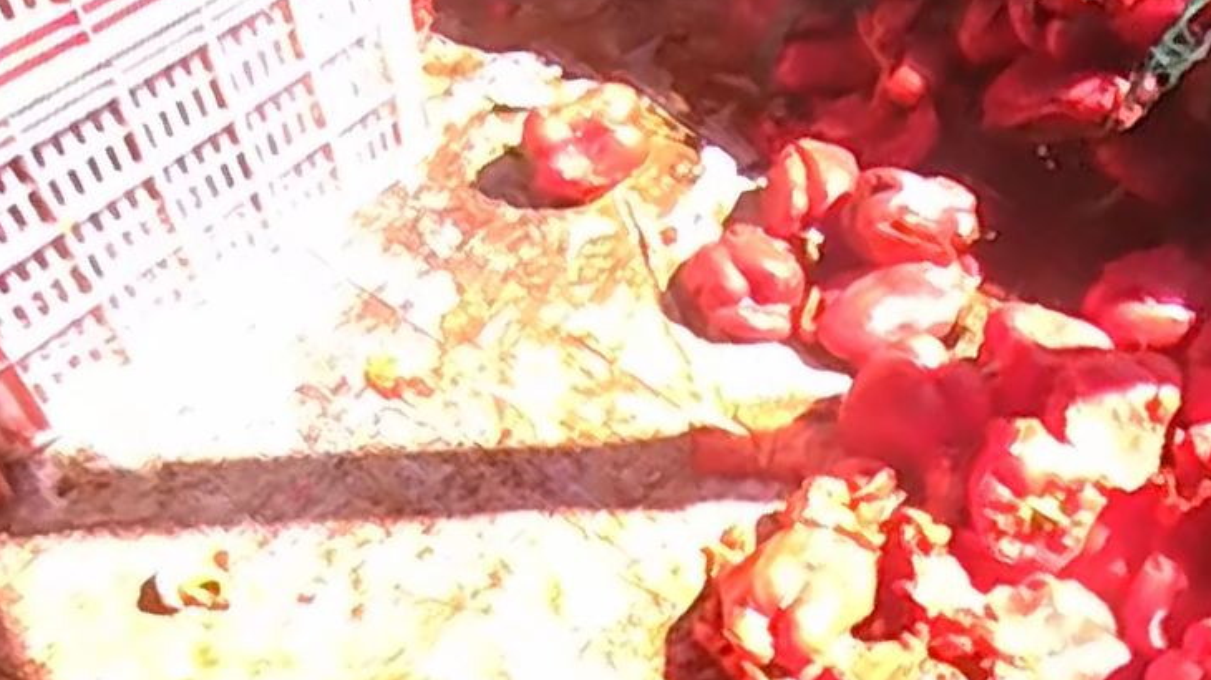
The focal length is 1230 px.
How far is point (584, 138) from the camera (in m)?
1.15
